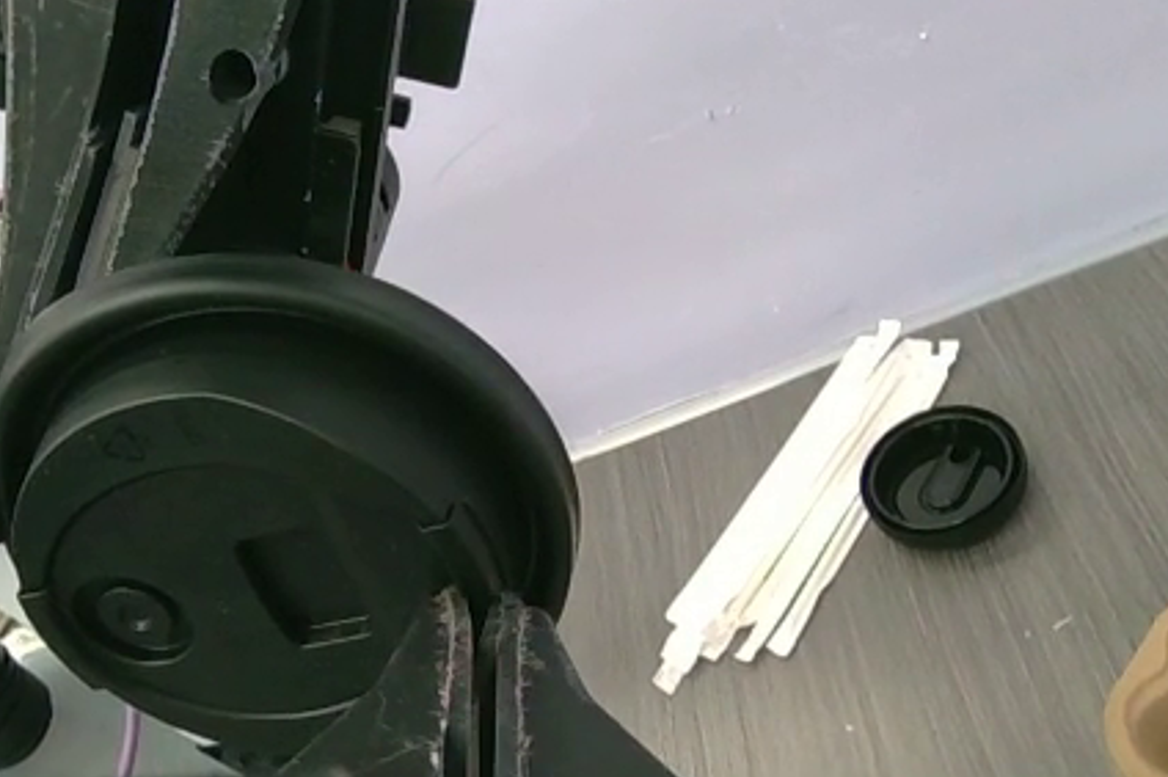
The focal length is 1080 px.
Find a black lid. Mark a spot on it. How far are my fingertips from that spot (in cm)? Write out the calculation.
Where the fingertips would meet: pixel (493, 628), depth ≈ 14.9 cm
Black lid: pixel (946, 472), depth ≈ 62.0 cm
Forward = object depth - fingertip depth = 62.0 - 14.9 = 47.1 cm
Right of the fingertips ≈ 25.2 cm
Down from the fingertips ≈ -3.2 cm
Distance = √(forward² + right² + down²) = √(47.1² + 25.2² + (-3.2)²) = 53.5 cm
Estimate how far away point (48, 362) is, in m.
0.150
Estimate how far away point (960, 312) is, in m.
0.717
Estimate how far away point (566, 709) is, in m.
0.102
